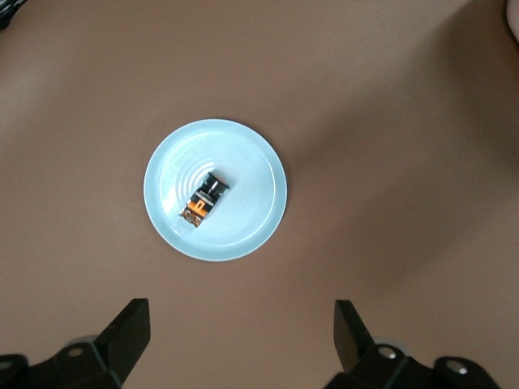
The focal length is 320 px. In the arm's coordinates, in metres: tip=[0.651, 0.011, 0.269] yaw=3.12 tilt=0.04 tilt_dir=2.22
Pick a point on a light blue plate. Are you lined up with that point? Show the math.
Light blue plate: pixel (246, 216)
Where the gripper would land: (249, 220)
Gap right in the image: about -0.005 m
Gap up in the image: about 0.006 m
Image right, in the arm's axes = (cos(yaw), sin(yaw)) = (cos(3.12), sin(3.12)) = (-1.000, 0.022)
Image up, in the arm's axes = (-sin(yaw), cos(yaw)) = (-0.022, -1.000)
Move = gap right * image right + gap up * image up = -0.005 * (-1.000, 0.022) + 0.006 * (-0.022, -1.000) = (0.005, -0.006) m
Goal = tip + move = (0.651, 0.011) + (0.005, -0.006) = (0.656, 0.005) m
Distance to move = sqrt(0.005^2 + (-0.006)^2) = 0.008 m
Lined up (within 0.02 m)? 0.008 < 0.02, so yes
